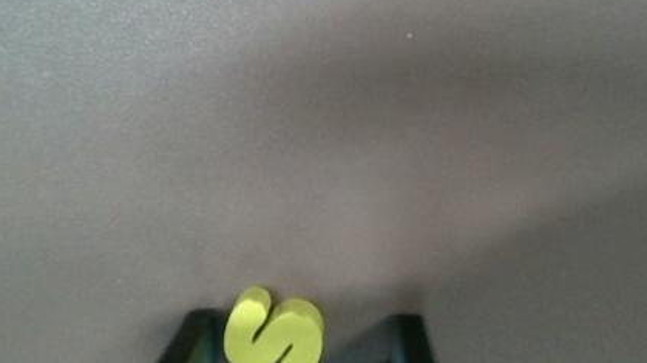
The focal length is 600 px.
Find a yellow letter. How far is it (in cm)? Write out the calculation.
Location: (255, 343)
Edge pixels: (227, 322), (321, 350)
Apparent size = √((321 − 227)² + (350 − 322)²) = 98 px
Actual size ≈ 2.5 cm
Distance from the camera = focal length × actual size ÷ apparent size = 600 × 2.5 ÷ 98 = 15.3 cm
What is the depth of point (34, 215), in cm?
15.4
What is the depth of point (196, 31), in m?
0.145
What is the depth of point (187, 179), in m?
0.151
